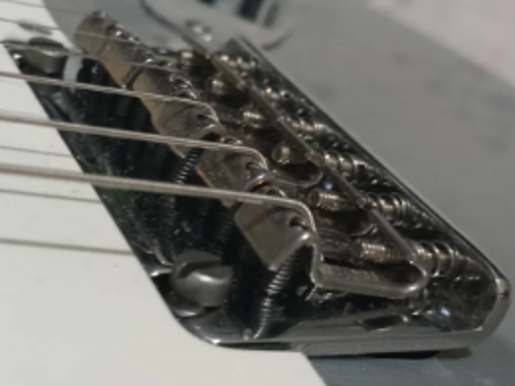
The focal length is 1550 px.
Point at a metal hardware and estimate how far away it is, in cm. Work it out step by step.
Location: (268, 206)
Edges: (34, 80), (474, 341)
Size in pixels = sqrt((474 - 34)^2 + (341 - 80)^2) = 512 px
Real size: about 7.1 cm
Distance = focal length * real size / size in pixels = 1550 * 7.1 / 512 = 21.5 cm
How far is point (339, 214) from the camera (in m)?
0.223
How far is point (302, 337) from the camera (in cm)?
19.8
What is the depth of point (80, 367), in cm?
17.9
